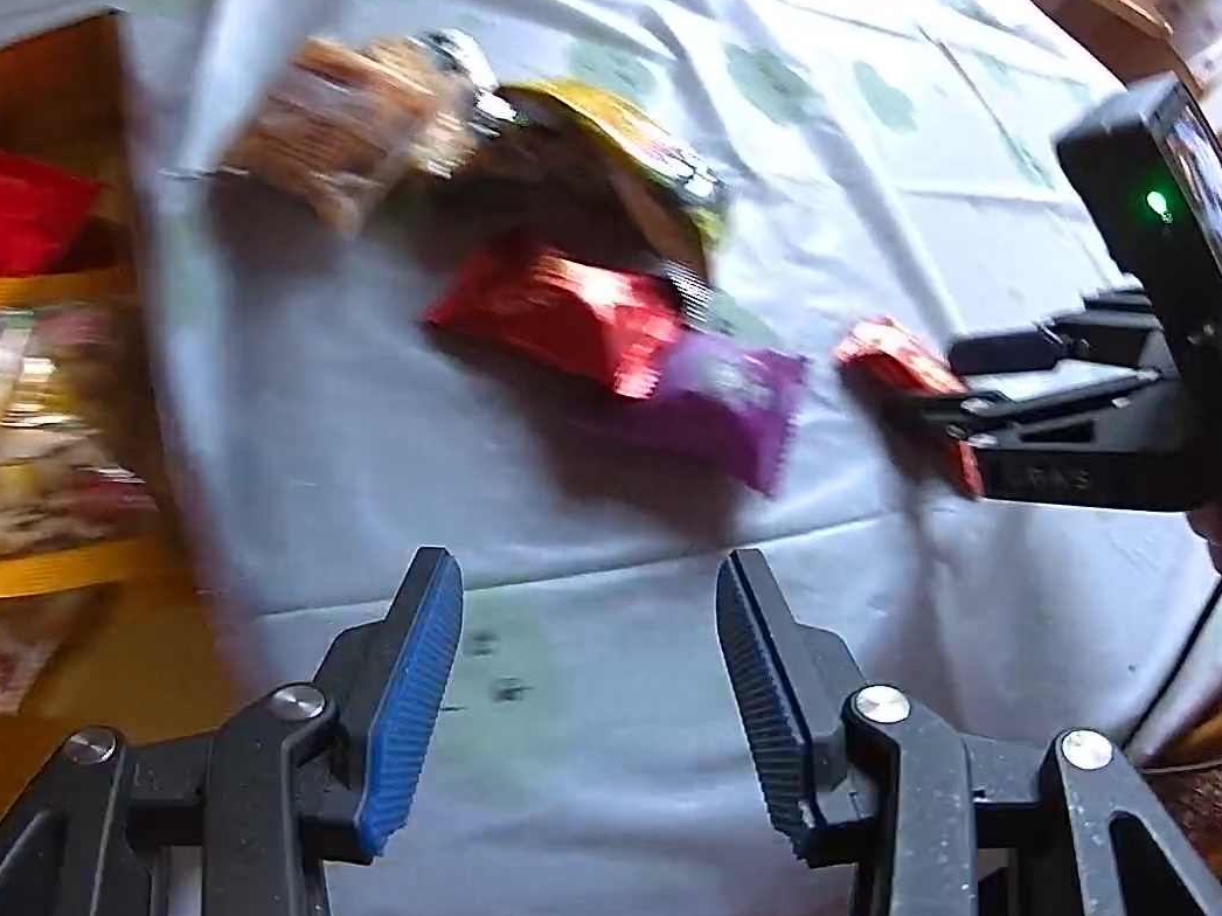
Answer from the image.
Prompt: Pick the nearer of the red snack at (588,320) and the red foil packet at (880,346).
a. the red snack
b. the red foil packet
Response: a

Prompt: Before I pick it up, is the red snack at (588,320) wider than 1 centimetre?
a. Yes
b. No
Response: a

